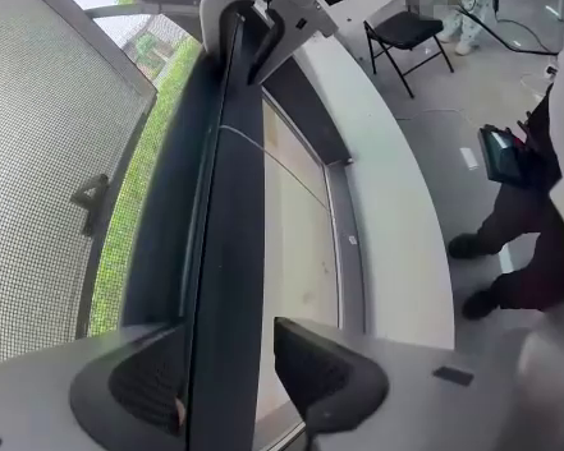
<question>I want to know how far the spot at pixel (338,184) is from the spot at pixel (67,118). Answer in mm. A rough figure will do. Use a full sentence.</question>
<answer>The 3D distance between the spot at pixel (338,184) and the spot at pixel (67,118) comes to 901 mm.</answer>
<question>hey which is further back, the spot at pixel (340,111) or the spot at pixel (188,110)
Use a full sentence.</question>
<answer>For the spot at pixel (340,111) versus the spot at pixel (188,110), the deeper object is the spot at pixel (340,111).</answer>
<question>The spot at pixel (219,170) vs the spot at pixel (338,184): is the first one nearer the camera?</question>
<answer>Yep.</answer>
<question>How far is the spot at pixel (67,118) from where the picture was taken? Answer in mm. A rough figure will do. Use a full sentence.</question>
<answer>The depth of the spot at pixel (67,118) is 201 mm.</answer>
<question>In this picture, how far from the camera is the spot at pixel (102,215)? Answer in mm. A rough figure will do. Use a full sentence.</question>
<answer>Seen from the camera, the spot at pixel (102,215) lies at a depth of 264 mm.</answer>
